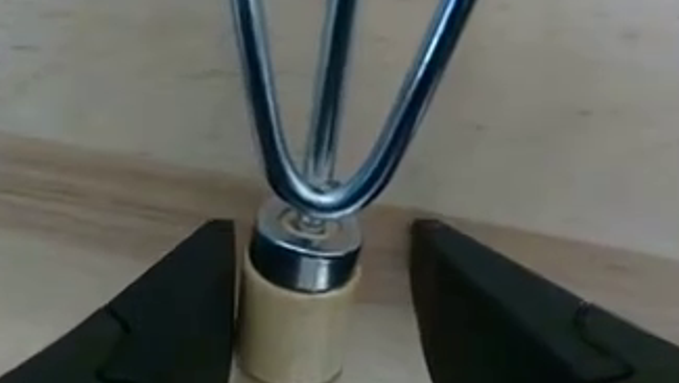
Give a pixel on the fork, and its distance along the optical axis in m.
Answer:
(337, 38), 0.095 m

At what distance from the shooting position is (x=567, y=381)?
0.068 m

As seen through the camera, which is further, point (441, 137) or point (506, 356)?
point (441, 137)

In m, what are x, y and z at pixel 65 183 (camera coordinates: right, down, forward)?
(-0.044, -0.001, 0.106)

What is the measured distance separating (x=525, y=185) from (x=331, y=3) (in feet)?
0.130

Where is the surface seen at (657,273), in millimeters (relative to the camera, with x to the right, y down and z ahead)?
(48, 12, 110)

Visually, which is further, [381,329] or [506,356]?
[381,329]

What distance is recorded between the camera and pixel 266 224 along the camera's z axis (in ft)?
0.307

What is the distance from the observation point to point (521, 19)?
9.5 cm

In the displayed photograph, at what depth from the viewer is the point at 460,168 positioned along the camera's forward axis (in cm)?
10.4

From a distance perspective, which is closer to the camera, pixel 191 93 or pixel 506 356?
pixel 506 356

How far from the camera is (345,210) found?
0.094 m

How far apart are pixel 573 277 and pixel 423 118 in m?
0.037

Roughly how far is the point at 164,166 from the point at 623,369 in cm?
6.8

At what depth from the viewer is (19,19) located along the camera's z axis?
96mm

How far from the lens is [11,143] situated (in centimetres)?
10.3

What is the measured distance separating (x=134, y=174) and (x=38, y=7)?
1.15 inches

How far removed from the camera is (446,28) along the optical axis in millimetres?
92
